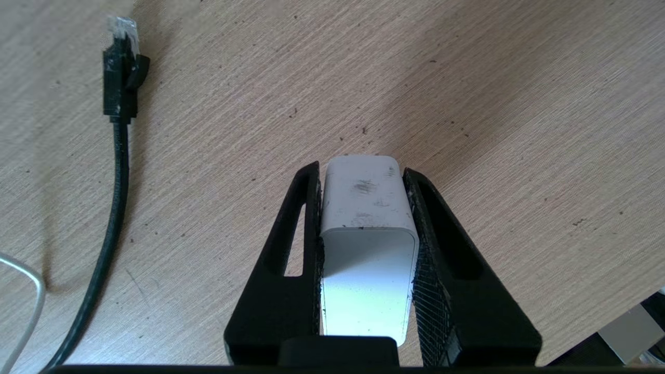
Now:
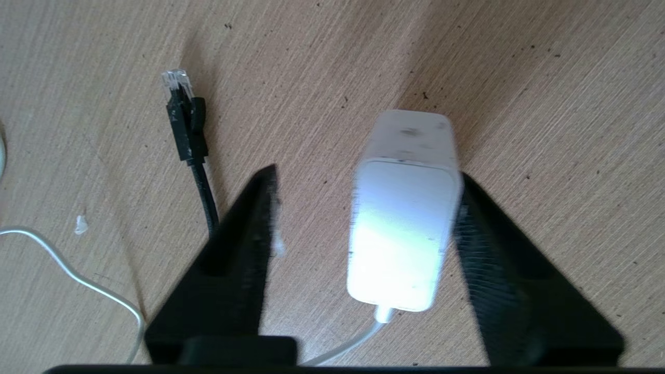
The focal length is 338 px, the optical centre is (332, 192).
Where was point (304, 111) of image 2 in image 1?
[253, 108]
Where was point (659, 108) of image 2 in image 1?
[516, 195]
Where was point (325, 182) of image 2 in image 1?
[253, 179]
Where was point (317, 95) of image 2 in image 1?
[270, 97]
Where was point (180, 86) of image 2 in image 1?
[126, 37]
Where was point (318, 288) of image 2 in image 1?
[216, 277]
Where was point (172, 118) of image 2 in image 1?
[107, 67]
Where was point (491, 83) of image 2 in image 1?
[416, 139]
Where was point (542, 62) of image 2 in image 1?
[455, 136]
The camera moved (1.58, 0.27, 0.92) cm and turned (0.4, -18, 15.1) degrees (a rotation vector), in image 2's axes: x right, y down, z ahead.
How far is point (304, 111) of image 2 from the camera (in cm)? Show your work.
In image 1: (253, 108)
Lens distortion: small
Corrected for the turn = (253, 108) rotated by (-0.4, 18, -15.1) degrees = (341, 122)
Parallax in x = 341 - 304 = 37 px
Pixels from centre = 341 - 332 = 9 px
Depth = (focal length * move right - pixels from centre * move ahead) / parallax = (338 * 1.58 - 9 * 0.92) / 37 = (534.04 - 8.28) / 37 = 525.76 / 37 = 14.2 cm
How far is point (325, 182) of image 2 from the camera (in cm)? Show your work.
In image 1: (253, 179)
Lens distortion: small
Corrected for the turn = (253, 179) rotated by (-0.4, 18, -15.1) degrees = (359, 188)
Parallax in x = 359 - 325 = 34 px
Pixels from centre = 359 - 332 = 27 px
Depth = (focal length * move right - pixels from centre * move ahead) / parallax = (338 * 1.58 - 27 * 0.92) / 34 = (534.04 - 24.84) / 34 = 509.2 / 34 = 15.0 cm
